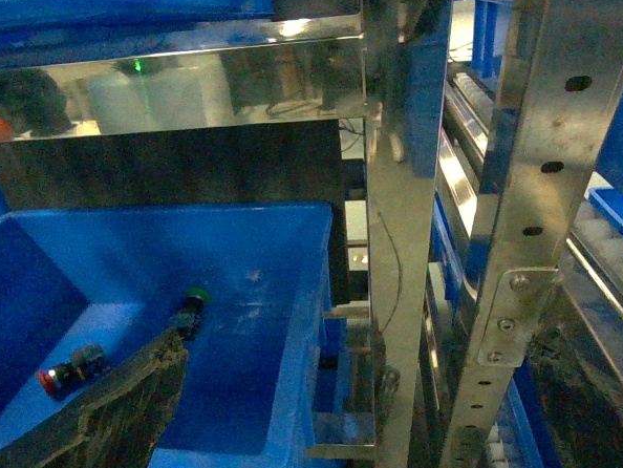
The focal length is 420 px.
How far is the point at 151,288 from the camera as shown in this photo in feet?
2.101

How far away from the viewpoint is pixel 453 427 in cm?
46.7

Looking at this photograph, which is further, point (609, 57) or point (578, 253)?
point (578, 253)

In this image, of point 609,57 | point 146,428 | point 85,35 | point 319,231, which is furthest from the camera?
point 319,231

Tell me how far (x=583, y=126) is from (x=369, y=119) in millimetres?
125

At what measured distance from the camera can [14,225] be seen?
23.66 inches

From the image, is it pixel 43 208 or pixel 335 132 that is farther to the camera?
pixel 43 208

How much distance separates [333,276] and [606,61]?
17.10 inches

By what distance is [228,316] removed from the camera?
61.1 centimetres

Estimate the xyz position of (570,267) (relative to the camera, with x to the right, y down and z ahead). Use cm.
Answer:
(19.4, 2.5, 31.1)

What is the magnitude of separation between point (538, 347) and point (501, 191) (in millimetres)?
192

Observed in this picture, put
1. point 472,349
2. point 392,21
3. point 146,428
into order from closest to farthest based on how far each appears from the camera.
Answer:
point 146,428, point 392,21, point 472,349

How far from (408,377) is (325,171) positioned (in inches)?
10.69

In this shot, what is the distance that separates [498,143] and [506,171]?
21 millimetres

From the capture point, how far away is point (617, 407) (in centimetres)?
7.1

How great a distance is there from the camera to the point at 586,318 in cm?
27.1

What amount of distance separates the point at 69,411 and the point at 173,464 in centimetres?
23.5

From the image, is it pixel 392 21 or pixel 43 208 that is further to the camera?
pixel 43 208

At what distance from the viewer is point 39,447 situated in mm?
65

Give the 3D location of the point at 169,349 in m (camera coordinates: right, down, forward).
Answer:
(-0.031, 0.025, 0.091)

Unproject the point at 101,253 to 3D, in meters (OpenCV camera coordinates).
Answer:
(-0.305, 0.028, 0.617)

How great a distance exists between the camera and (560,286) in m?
0.300

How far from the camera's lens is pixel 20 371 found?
57.0cm
